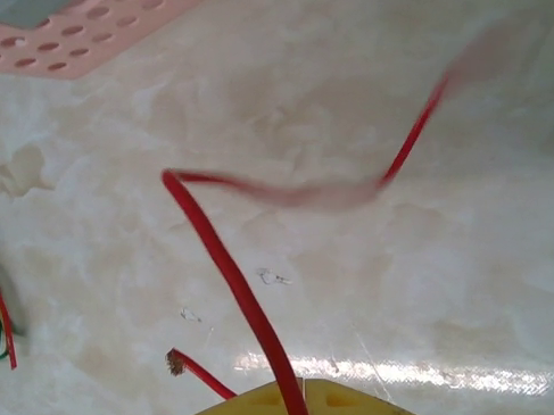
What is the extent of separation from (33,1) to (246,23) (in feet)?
0.27

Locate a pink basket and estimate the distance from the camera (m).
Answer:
(110, 10), 0.175 m

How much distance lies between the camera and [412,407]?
0.18 m

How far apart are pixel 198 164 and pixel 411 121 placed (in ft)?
0.32

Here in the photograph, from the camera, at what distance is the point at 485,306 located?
165 mm

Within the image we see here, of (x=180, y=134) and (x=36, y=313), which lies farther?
(x=36, y=313)

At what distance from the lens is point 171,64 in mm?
211

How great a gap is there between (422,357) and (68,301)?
0.649ft

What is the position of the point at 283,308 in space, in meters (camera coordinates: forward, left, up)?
(0.202, -0.003, -0.046)

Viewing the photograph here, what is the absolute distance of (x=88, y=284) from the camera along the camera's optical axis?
0.828 feet

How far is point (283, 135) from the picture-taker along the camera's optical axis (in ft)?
0.63

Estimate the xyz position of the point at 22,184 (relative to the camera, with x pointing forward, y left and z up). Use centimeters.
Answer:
(26.4, 14.5, 1.3)

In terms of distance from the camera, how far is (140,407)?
248 mm

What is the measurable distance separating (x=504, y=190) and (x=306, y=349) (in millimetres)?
107

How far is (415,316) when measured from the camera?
17.7 centimetres

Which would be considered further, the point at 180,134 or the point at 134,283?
the point at 134,283

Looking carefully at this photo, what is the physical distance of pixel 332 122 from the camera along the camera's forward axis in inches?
7.18

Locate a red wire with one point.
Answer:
(237, 277)

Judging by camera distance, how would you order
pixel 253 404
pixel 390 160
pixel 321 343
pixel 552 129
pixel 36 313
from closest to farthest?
pixel 253 404 → pixel 552 129 → pixel 390 160 → pixel 321 343 → pixel 36 313
